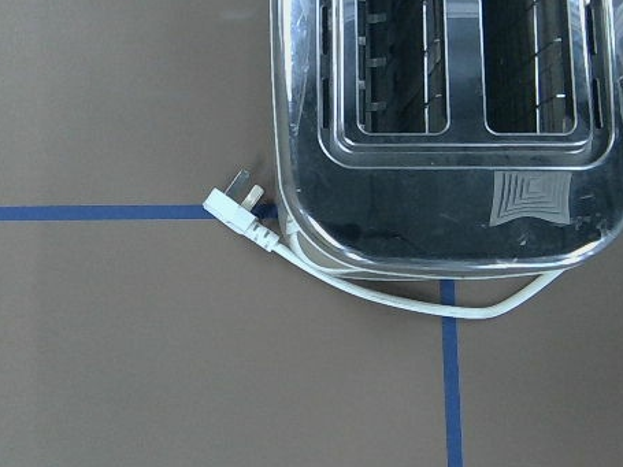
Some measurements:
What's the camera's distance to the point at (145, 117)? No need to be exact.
~0.46 metres
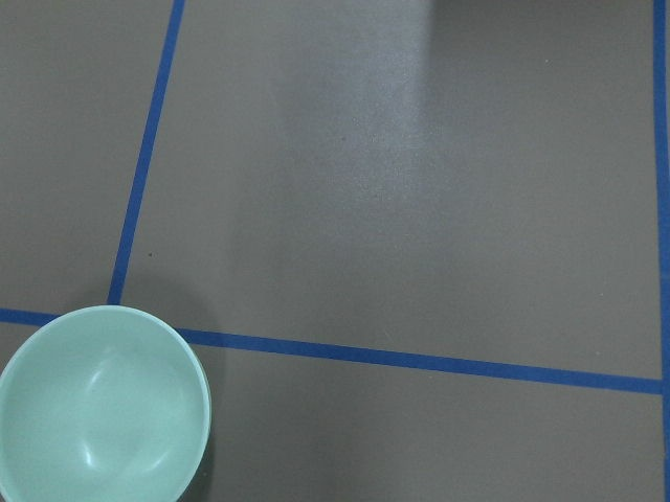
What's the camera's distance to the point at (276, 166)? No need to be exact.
~0.38 metres
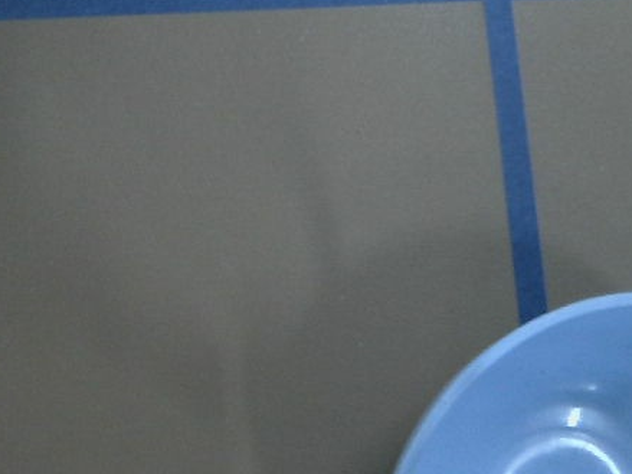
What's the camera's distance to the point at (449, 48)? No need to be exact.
~0.24 metres
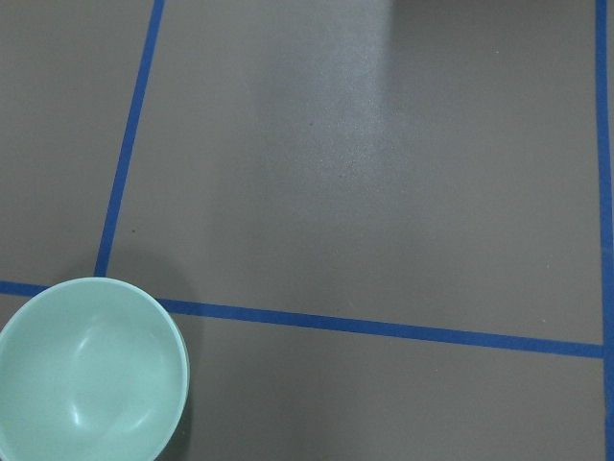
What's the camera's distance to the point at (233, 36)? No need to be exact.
~0.40 metres
